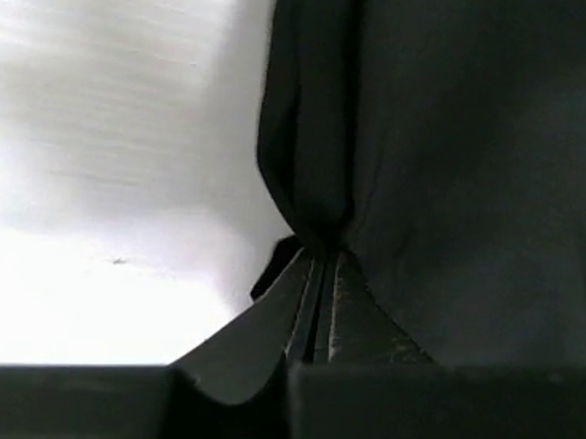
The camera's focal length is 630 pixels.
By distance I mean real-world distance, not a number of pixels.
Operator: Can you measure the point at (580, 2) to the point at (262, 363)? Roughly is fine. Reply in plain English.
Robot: That's roughly 11 centimetres.
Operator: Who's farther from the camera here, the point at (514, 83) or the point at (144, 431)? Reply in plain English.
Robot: The point at (514, 83) is the farther one.
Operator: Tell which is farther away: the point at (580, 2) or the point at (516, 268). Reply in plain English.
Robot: My answer is the point at (516, 268).
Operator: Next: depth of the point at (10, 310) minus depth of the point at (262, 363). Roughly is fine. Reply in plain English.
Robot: I'd say 10 centimetres.
